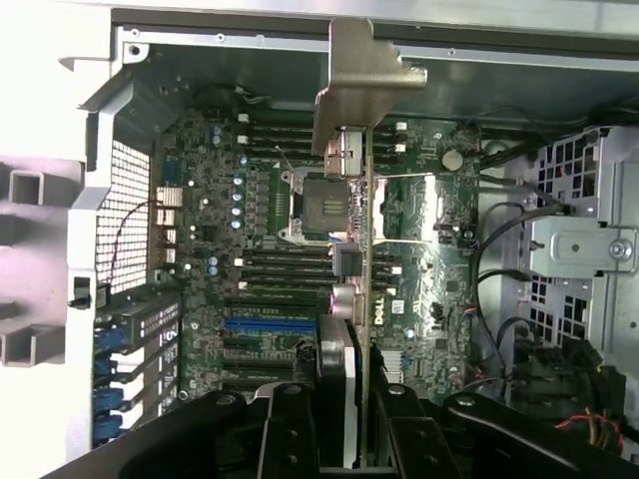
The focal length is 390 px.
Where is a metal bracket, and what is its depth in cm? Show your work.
Location: (573, 248)
Edge pixels: (582, 277), (584, 217)
Size in the image = √((584 − 582)² + (277 − 217)²) = 60 px
Real size ≈ 4.7 cm
Depth = focal length × real size / size in the image = 390 × 4.7 / 60 = 30.6 cm
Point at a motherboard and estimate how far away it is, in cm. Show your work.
Location: (256, 229)
Edge pixels: (166, 250), (468, 256)
Size in the image = √((468 − 166)² + (256 − 250)²) = 302 px
Real size ≈ 29.1 cm
Depth = focal length × real size / size in the image = 390 × 29.1 / 302 = 37.6 cm
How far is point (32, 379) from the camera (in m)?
0.40
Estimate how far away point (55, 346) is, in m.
0.38
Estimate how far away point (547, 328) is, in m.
0.37
